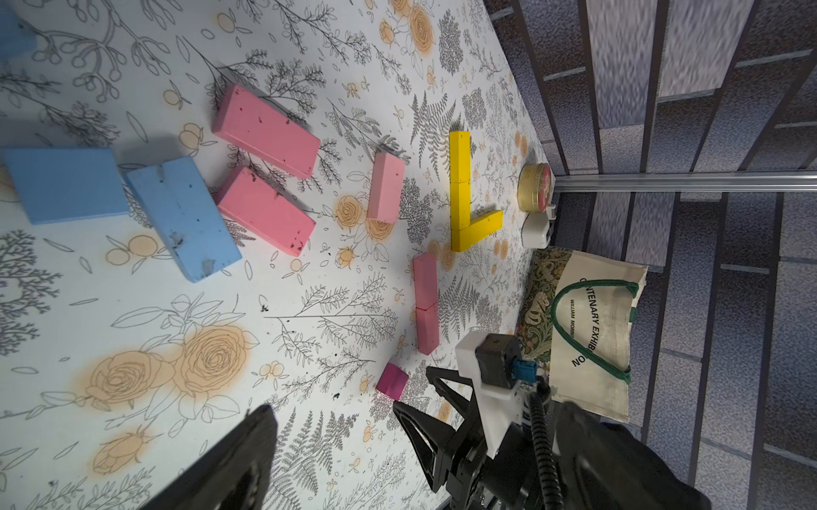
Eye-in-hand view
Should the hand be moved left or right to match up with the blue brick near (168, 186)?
left
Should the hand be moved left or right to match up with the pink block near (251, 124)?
left
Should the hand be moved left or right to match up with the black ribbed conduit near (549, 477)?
right
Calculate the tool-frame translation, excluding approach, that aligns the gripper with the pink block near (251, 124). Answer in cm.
left 9.7 cm, up 7.5 cm
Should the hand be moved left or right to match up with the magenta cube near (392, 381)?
left
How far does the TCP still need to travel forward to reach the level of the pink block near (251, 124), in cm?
roughly 12.6 cm
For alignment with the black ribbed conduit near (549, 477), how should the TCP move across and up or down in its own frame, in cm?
right 6.1 cm, down 5.3 cm
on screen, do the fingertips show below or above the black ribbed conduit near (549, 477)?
above
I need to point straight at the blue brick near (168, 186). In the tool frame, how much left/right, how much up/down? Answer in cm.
left 12.6 cm, up 5.0 cm
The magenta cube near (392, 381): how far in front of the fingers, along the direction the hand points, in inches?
roughly 6.4 in
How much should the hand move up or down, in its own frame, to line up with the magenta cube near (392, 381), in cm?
down 17.6 cm
